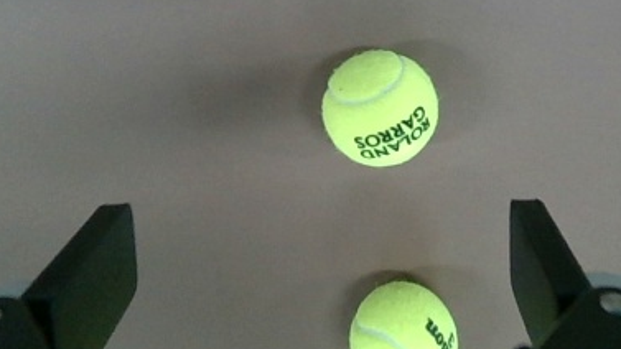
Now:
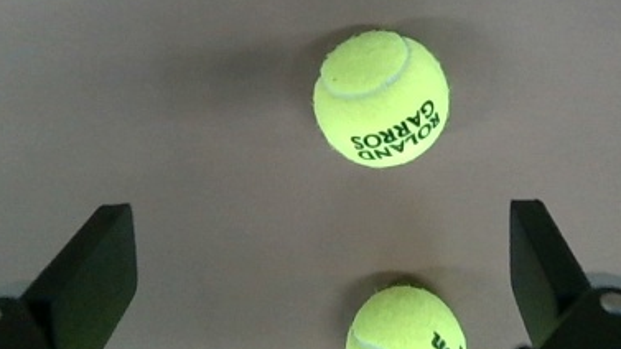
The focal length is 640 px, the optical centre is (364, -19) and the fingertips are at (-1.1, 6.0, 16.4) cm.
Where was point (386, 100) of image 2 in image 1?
[384, 105]
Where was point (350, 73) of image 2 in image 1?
[353, 83]
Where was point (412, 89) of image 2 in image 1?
[406, 97]
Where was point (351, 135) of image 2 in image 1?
[354, 136]
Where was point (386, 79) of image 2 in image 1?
[384, 88]
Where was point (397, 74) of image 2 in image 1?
[394, 84]
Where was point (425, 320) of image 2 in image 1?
[420, 307]
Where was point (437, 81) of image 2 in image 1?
[427, 90]
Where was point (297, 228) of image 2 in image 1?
[305, 228]
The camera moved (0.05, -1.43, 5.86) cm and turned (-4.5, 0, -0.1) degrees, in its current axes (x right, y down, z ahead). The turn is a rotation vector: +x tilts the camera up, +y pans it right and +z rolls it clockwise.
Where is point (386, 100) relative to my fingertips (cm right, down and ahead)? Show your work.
In image 1: (384, 105)
Lens distortion: small
Without the rotation = (384, 105) rotated by (4.5, 0, 0.1) degrees = (384, 54)
Disparity in y = 54 - 100 = -46 px
Pixels from centre = 54 - (-19) = 73 px
Depth = (focal length * move down - pixels from centre * move ahead) / disparity = (640 * (-1.43) - 73 * 5.86) / (-46) = (-915.2 - 427.78) / (-46) = -1342.98 / (-46) = 29.2 cm
Right of the camera = (x - centre x) * depth / focal length = (386 - 364) * 29.2 / 640 = 1.0 cm
Down from the camera = (y - centre y) * depth / focal length = (100 - (-19)) * 29.2 / 640 = 5.4 cm
From the fingertips = (right, down, depth) - fingertips = (1.0, 5.4, 29.2) - (-1.1, 6.0, 16.4) = (2.1, -0.6, 12.8) cm
If I closed now, would that point be between the fingertips? no
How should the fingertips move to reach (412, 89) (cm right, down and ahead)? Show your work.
In image 1: (406, 97)
Lens distortion: small
Without the rotation = (406, 97) rotated by (4.5, 0, 0.1) degrees = (405, 46)
Disparity in y = 46 - 89 = -43 px
Pixels from centre = 46 - (-19) = 65 px
Depth = (focal length * move down - pixels from centre * move ahead) / disparity = (640 * (-1.43) - 65 * 5.86) / (-43) = (-915.2 - 380.9) / (-43) = -1296.1 / (-43) = 30.1 cm
Right of the camera = (x - centre x) * depth / focal length = (412 - 364) * 30.1 / 640 = 2.3 cm
Down from the camera = (y - centre y) * depth / focal length = (89 - (-19)) * 30.1 / 640 = 5.1 cm
From the fingertips = (right, down, depth) - fingertips = (2.3, 5.1, 30.1) - (-1.1, 6.0, 16.4) = (3.4, -0.9, 13.7) cm
If I closed now, would that point be between the fingertips? no
